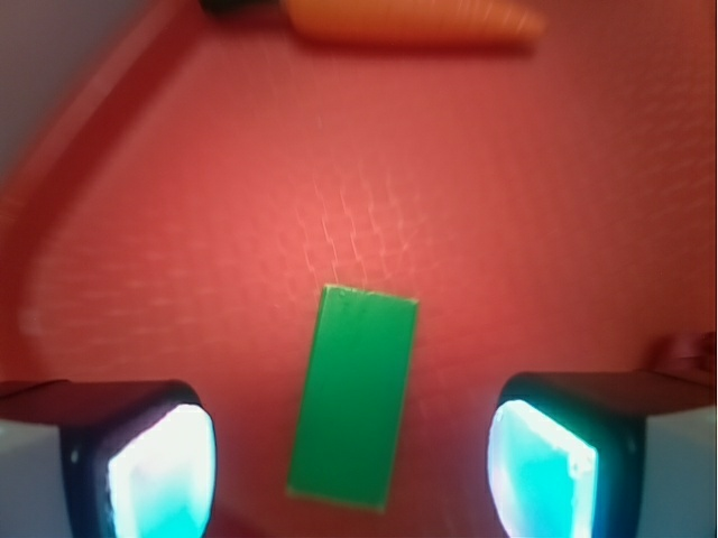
Who's farther from the camera here, point (53, 74) or the green block located at (355, 396)?
point (53, 74)
Determine the distance from point (472, 62) to point (714, 222).
115 millimeters
Find the toy carrot. Give the pixel, then the depth in mm.
(410, 19), 132 millimeters
depth from camera for point (338, 389)
112 millimeters
Quick check: how far is point (374, 495) from the can located at (576, 426)?
not in frame
